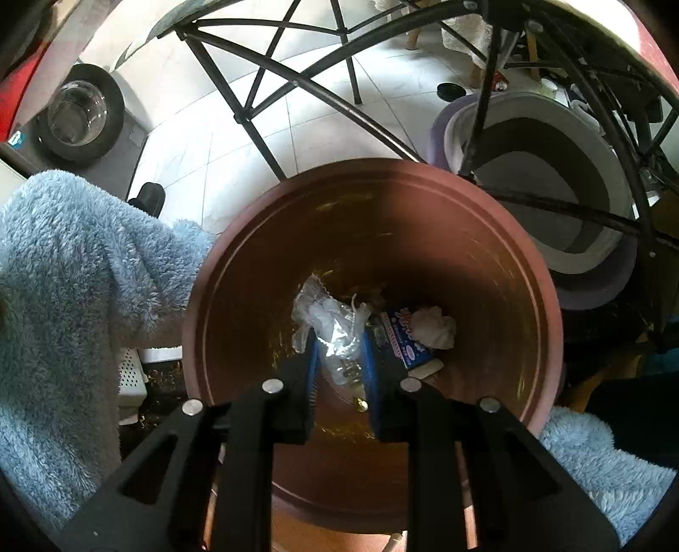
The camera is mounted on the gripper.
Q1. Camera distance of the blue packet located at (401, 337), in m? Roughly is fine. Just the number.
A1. 0.33

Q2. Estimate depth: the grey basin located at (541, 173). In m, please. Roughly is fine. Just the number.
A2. 0.42

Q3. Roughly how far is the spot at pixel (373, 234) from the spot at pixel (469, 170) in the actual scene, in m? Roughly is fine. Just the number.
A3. 0.13

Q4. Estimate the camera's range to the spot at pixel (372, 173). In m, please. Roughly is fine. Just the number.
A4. 0.18

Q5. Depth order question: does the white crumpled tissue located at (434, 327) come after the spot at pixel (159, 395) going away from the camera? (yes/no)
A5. No.

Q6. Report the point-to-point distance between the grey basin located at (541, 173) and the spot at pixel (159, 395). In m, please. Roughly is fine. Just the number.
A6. 1.16

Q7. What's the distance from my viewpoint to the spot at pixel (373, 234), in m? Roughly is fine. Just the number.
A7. 0.25

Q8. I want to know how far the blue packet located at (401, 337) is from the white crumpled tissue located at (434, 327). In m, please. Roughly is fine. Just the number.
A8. 0.05

